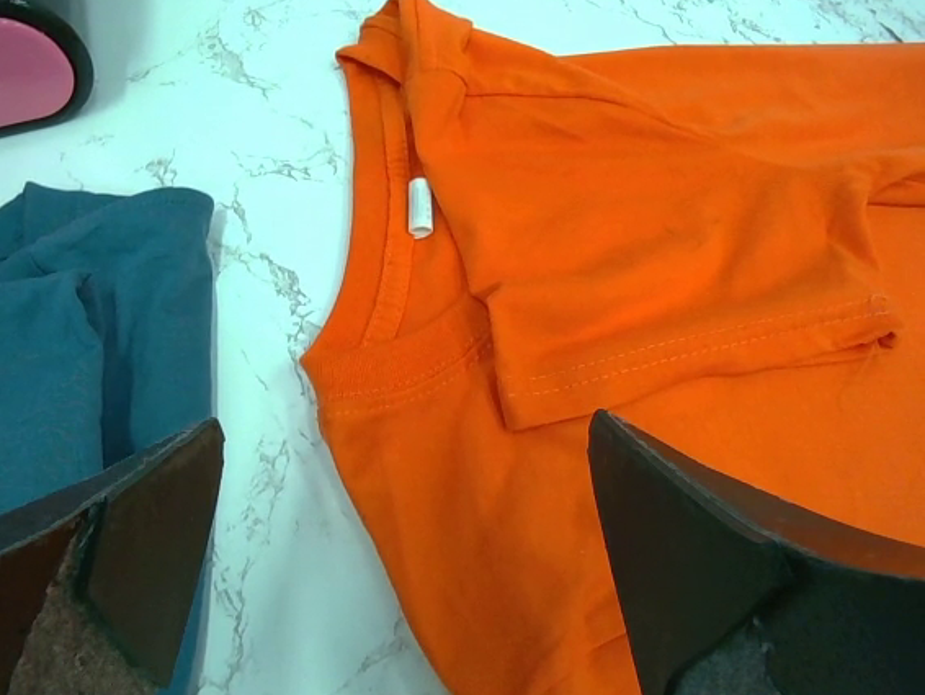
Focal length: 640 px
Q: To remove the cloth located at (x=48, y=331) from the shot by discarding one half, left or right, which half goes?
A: left
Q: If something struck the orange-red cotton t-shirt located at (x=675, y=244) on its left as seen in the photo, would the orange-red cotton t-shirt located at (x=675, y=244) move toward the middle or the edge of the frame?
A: the edge
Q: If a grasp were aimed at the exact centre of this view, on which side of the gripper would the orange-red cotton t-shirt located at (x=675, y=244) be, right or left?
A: right
